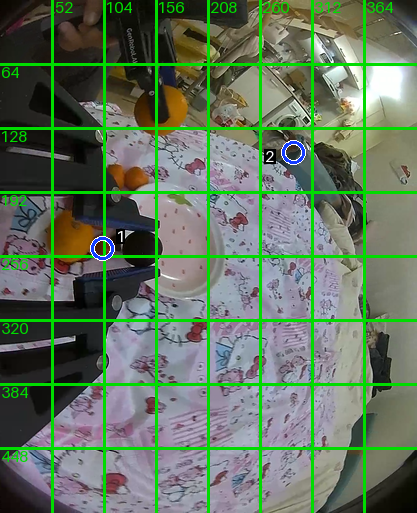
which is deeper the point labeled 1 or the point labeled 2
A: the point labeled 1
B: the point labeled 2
B: the point labeled 2
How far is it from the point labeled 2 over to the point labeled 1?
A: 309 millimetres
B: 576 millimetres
B: 576 millimetres
